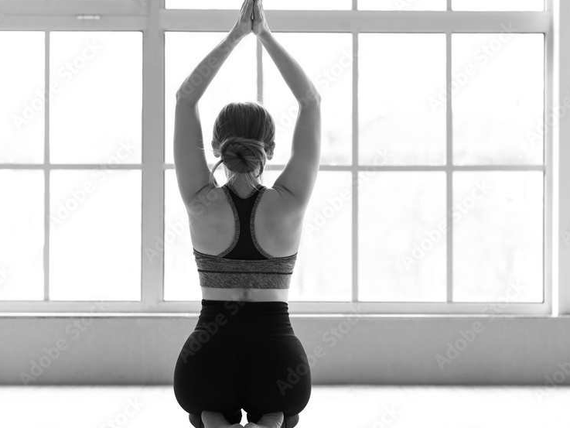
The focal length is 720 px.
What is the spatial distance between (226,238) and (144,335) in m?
1.38

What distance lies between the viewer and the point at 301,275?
362cm

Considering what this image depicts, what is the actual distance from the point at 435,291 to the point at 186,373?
1788 millimetres

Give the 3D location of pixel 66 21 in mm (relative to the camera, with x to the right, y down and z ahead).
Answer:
(-1085, -955, 3542)

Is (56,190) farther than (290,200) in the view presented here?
Yes

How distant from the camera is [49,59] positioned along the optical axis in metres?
3.55

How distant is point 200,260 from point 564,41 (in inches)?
92.1

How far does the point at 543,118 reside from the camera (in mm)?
3690

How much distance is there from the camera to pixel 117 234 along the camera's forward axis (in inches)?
141

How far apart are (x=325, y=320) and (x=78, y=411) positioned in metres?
1.24

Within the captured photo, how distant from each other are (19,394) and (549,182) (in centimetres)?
271

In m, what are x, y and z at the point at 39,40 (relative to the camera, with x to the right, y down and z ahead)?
(-1.23, -0.87, 3.57)

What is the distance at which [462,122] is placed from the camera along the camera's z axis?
3654mm

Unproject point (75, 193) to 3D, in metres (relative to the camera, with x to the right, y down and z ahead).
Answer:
(-1.04, -0.10, 3.55)

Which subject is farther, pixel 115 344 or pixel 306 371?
pixel 115 344

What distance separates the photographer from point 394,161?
3640 mm

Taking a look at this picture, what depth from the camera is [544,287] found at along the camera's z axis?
145 inches

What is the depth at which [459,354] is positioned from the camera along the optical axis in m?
3.49

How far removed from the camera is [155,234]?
139 inches

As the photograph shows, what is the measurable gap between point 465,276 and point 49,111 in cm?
224

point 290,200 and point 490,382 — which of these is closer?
point 290,200
